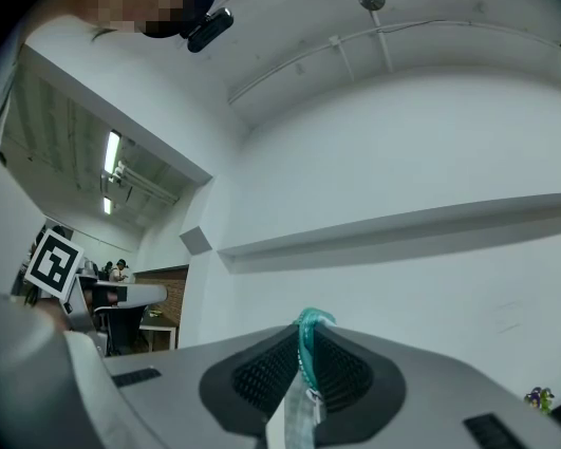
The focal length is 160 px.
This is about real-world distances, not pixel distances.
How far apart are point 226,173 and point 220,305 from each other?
1212 mm

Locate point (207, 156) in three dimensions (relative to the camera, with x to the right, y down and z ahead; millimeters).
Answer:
(-694, -643, 1451)

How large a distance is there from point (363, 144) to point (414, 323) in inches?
37.89

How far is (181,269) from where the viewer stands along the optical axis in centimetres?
190.2

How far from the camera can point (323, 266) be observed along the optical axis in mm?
803

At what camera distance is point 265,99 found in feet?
5.50

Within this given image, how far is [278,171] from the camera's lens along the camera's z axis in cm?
117.2

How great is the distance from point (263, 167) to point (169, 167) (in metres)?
2.56

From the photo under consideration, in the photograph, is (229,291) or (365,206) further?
(229,291)

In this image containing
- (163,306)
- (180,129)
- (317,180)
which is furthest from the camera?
(163,306)

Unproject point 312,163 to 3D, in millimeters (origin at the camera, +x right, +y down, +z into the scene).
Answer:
(195, -399, 998)

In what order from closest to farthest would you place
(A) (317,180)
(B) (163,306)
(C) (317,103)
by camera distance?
(A) (317,180)
(C) (317,103)
(B) (163,306)

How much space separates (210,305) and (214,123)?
175.3 centimetres

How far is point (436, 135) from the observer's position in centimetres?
56.3

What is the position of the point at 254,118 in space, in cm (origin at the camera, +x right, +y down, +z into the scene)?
(-36.4, -135.1, 191.2)

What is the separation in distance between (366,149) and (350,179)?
0.752 ft

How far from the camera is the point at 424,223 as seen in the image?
1.838 ft

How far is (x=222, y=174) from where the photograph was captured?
1.46m

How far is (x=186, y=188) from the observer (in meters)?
2.98

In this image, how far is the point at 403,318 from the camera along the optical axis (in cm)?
47.0

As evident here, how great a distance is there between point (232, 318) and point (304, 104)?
2.15 m

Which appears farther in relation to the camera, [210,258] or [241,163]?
[241,163]
